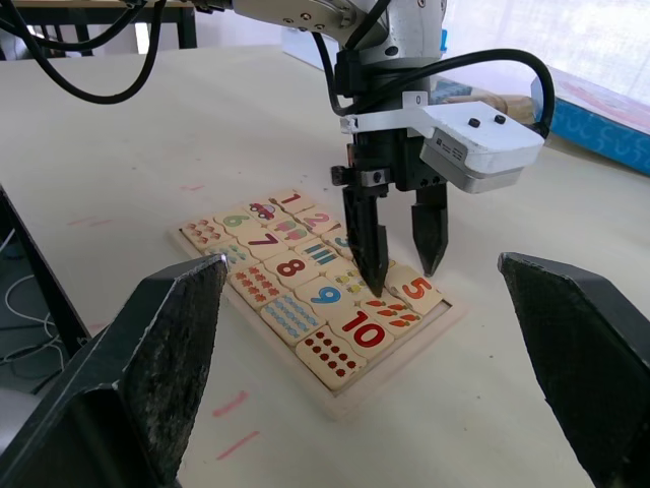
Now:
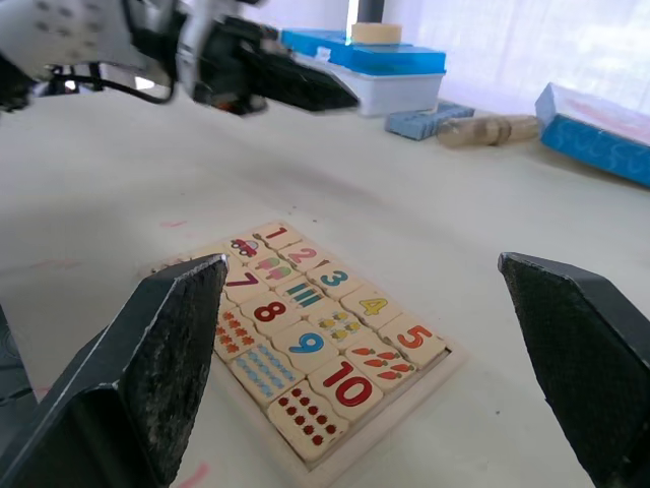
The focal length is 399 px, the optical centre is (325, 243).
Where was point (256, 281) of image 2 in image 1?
[276, 241]
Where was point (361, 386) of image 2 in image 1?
[375, 331]
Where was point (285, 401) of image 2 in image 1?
[311, 341]
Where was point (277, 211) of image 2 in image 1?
[290, 179]
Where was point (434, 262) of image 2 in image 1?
hidden
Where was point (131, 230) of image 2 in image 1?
[153, 192]
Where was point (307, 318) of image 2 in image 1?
[324, 274]
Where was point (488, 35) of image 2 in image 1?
[488, 13]
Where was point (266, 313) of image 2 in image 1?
[288, 269]
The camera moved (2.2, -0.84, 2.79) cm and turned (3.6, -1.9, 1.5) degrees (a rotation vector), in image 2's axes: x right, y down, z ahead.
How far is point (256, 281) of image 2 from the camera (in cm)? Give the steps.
Same point in image 1: (276, 241)
Lens distortion: small
With the camera's turn undone = (276, 241) rotated by (-3.6, 1.9, -1.5) degrees = (290, 267)
Shift in x = 290 − 256 = 34 px
Pixels from centre = 290 − 325 = -35 px
Depth = (focal length × move right − pixels from centre × move ahead) / shift = (399 × 2.2 − (-35) × 2.79) / 34 = (877.8 − (-97.65)) / 34 = 975.45 / 34 = 28.7 cm
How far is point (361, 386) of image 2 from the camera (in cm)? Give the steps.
Same point in image 1: (375, 331)
Lens distortion: small
With the camera's turn undone = (375, 331) rotated by (-3.6, 1.9, -1.5) degrees = (392, 357)
Shift in x = 392 − 361 = 31 px
Pixels from centre = 392 − 325 = 67 px
Depth = (focal length × move right − pixels from centre × move ahead) / shift = (399 × 2.2 − 67 × 2.79) / 31 = (877.8 − 186.93) / 31 = 690.87 / 31 = 22.3 cm
